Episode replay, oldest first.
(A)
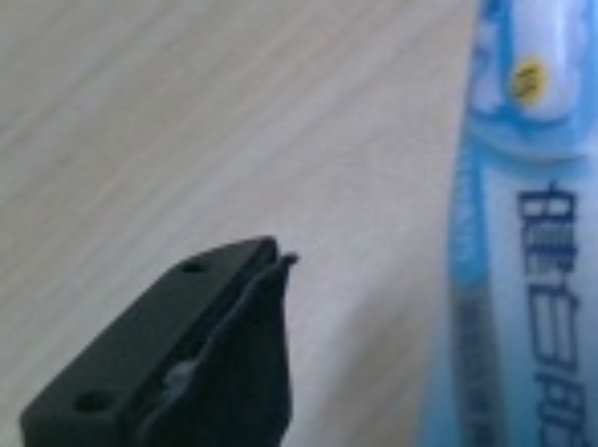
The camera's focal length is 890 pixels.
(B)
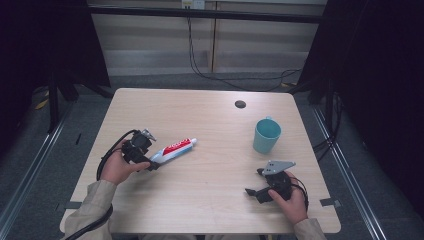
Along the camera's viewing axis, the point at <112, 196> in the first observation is 15 cm out.
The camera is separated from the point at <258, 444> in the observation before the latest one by 9 cm.
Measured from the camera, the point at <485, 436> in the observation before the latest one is 11 cm away.
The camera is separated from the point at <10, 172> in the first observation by 15 cm.
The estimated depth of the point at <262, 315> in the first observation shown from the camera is 9 cm.
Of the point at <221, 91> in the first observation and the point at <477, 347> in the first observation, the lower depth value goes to the point at <477, 347> in the first observation.
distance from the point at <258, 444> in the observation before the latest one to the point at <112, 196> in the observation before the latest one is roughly 7 cm
